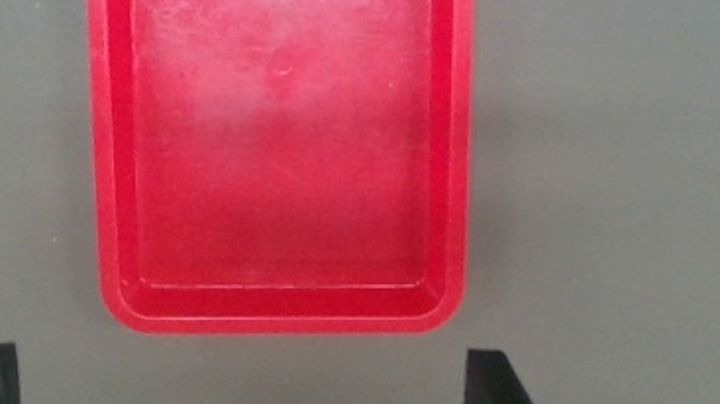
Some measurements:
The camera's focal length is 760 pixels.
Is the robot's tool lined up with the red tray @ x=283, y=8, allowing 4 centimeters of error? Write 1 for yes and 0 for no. 0
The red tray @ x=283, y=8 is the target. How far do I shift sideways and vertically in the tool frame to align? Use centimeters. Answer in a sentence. Go 0.3 centimeters to the right and 7.3 centimeters up.
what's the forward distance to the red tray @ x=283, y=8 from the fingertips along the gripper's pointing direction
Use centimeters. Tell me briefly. Approximately 39.5 centimeters.
